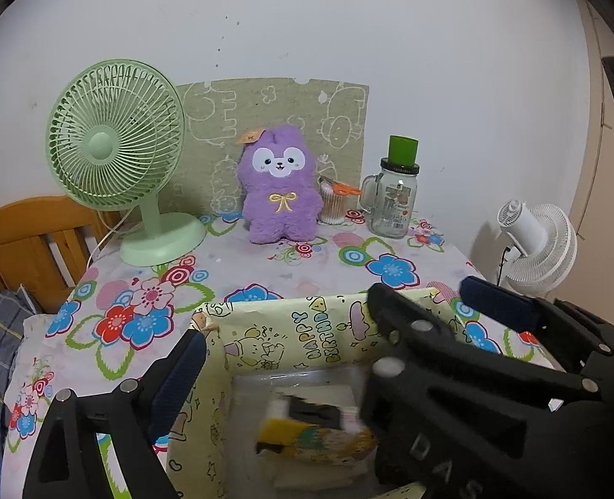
Input: How far are the surface at (118, 149) and the surface at (152, 135) from each other (mm)? Leave out the unit.
Output: 48
Input: Which of these is closer to the viewer: the surface at (395, 376) or the surface at (152, 135)?
Output: surface at (395, 376)
Input: I'm checking: the surface at (250, 49) further than 710 mm from the camera? Return a boolean.
Output: False
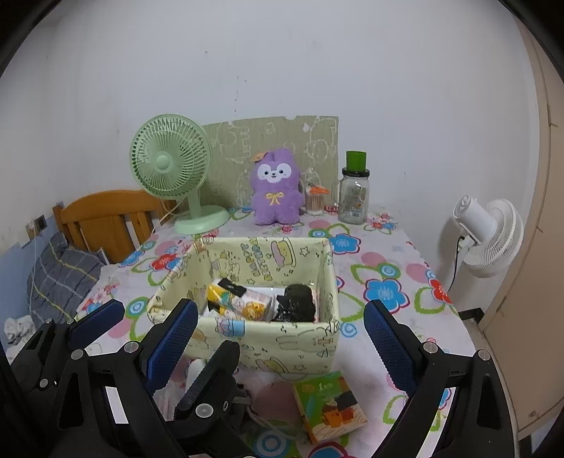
Input: How far are the surface at (220, 329) and the surface at (187, 248) from each other (mm)? Leave out the unit.
Output: 359
Input: Which of these is closer to the viewer: the surface at (220, 329) or the surface at (211, 87)?
Output: surface at (220, 329)
Input: I'm checking: the surface at (460, 258) further than 300 mm from the camera? Return a boolean.
Output: True
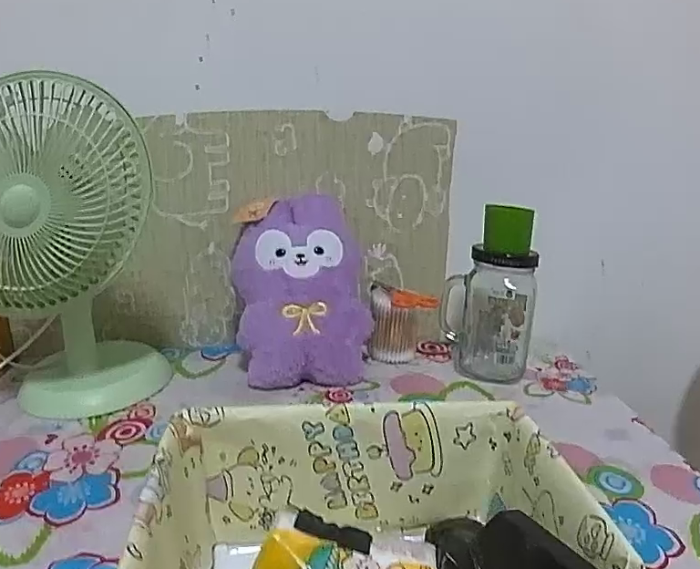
Input: How far are the surface at (256, 419) and the surface at (190, 540) from each other (mm)? Leave out the unit.
Output: 72
Input: Which of these is closer to the viewer: the surface at (250, 413) or the surface at (200, 79)?
Output: surface at (250, 413)
Input: I'm checking: the surface at (550, 350) further than 420 mm from the camera? Return a boolean.
Output: True
